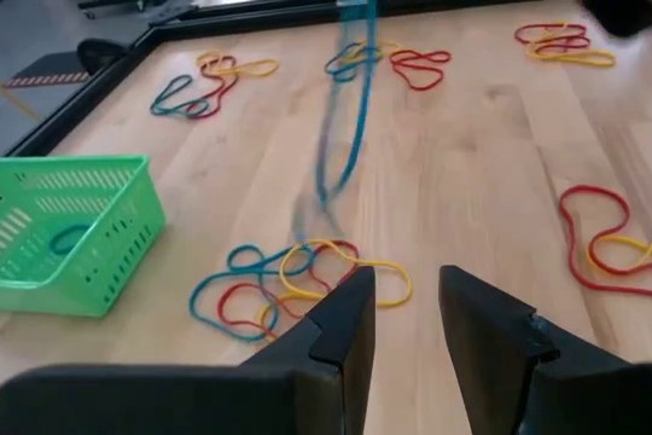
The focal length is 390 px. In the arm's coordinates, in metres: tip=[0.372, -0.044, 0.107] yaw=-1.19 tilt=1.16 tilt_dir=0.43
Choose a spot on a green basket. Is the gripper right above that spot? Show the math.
Green basket: pixel (48, 195)
Where the gripper would land: (418, 428)
Offset right in the image ≈ -0.287 m
Offset up in the image ≈ 0.177 m
Image right, in the arm's axes = (cos(yaw), sin(yaw)) = (cos(-1.19), sin(-1.19)) = (0.372, -0.928)
Image up, in the arm's axes = (-sin(yaw), cos(yaw)) = (0.928, 0.372)
Move = offset right * image right + offset up * image up = -0.287 * (0.372, -0.928) + 0.177 * (0.928, 0.372) = (0.057, 0.332) m
Target = tip + move = (0.372, -0.044) + (0.057, 0.332) = (0.429, 0.288) m
Distance to move = sqrt(0.057^2 + 0.332^2) = 0.337 m
Lined up (within 0.02 m)? 0.337 >= 0.02, so no
